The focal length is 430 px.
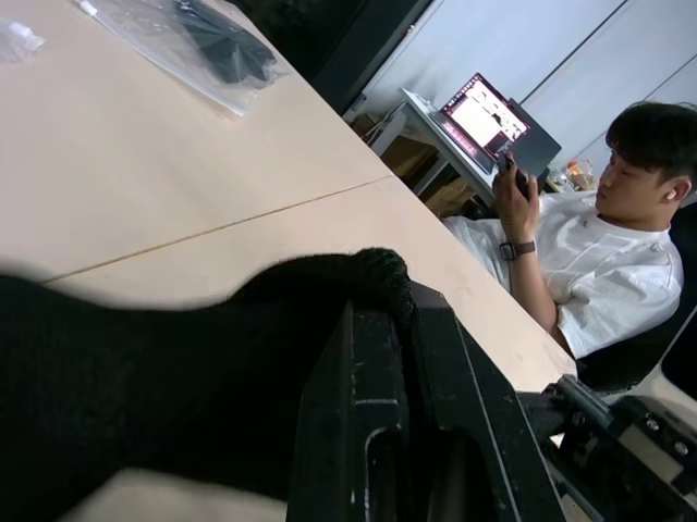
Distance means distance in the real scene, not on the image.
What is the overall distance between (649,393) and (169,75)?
0.47m

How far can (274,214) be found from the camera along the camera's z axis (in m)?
0.38

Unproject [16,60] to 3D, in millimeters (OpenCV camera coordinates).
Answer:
(-233, -143, 298)

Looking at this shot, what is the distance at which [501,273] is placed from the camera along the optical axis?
3.050ft

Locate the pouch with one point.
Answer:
[164,381]

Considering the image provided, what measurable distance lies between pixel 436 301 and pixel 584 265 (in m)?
0.94

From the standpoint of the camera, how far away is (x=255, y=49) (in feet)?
1.83

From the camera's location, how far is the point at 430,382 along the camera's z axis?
0.209 feet

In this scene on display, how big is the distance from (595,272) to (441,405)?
0.95 metres

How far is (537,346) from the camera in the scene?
0.60 m

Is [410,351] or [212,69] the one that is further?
[212,69]

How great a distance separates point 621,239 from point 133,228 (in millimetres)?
946

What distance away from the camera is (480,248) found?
94.1 cm

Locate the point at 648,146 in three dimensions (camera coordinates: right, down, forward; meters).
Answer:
(0.598, -0.235, 0.846)

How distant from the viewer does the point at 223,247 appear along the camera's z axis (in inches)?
12.16

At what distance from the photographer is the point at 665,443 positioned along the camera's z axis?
132 millimetres

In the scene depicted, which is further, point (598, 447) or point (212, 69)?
point (212, 69)

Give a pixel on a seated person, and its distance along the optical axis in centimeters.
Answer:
(610,250), 89.0 centimeters

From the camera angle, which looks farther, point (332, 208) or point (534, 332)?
point (534, 332)

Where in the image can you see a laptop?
(490, 114)
